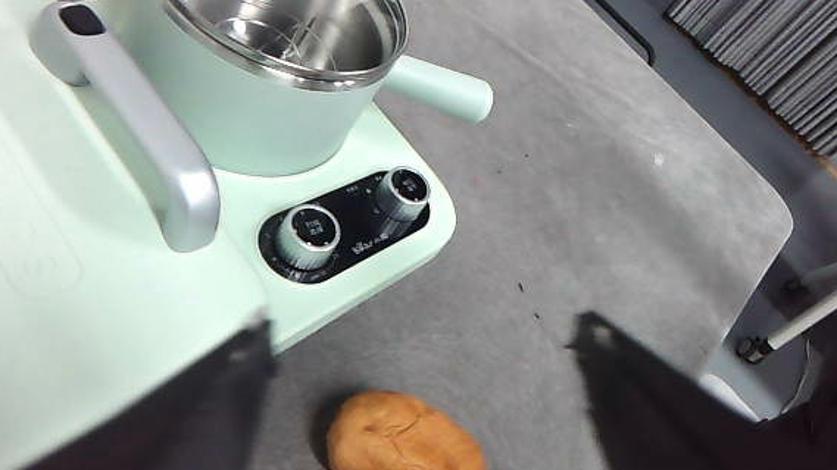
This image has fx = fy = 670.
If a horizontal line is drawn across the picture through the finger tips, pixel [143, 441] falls below it.
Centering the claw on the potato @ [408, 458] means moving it 10 mm left and 191 mm down.
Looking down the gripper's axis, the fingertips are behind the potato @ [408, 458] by 171 mm.
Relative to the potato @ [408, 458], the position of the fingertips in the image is higher.
